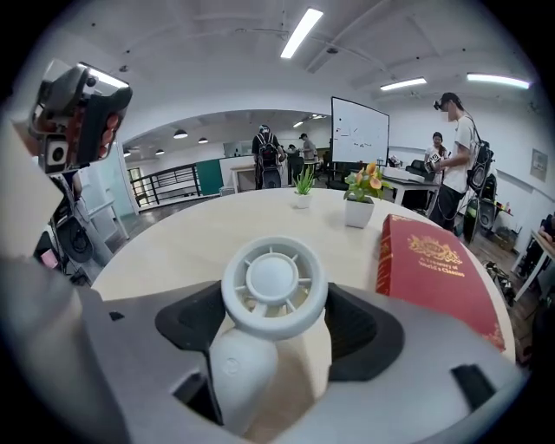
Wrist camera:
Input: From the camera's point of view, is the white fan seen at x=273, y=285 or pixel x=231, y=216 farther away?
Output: pixel x=231, y=216
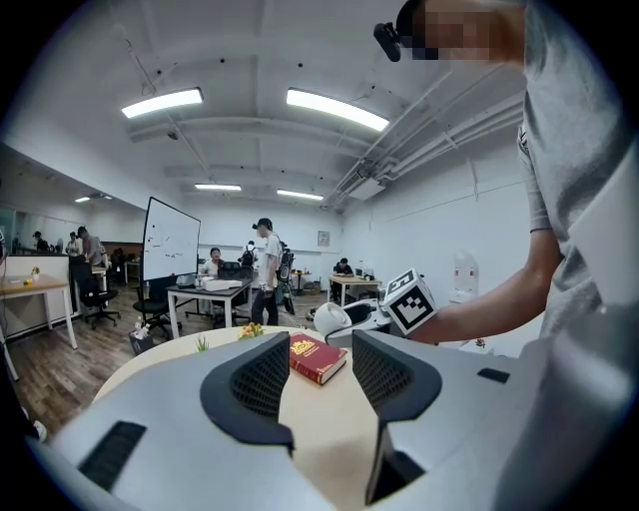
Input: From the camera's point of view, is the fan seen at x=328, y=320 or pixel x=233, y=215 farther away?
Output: pixel x=233, y=215
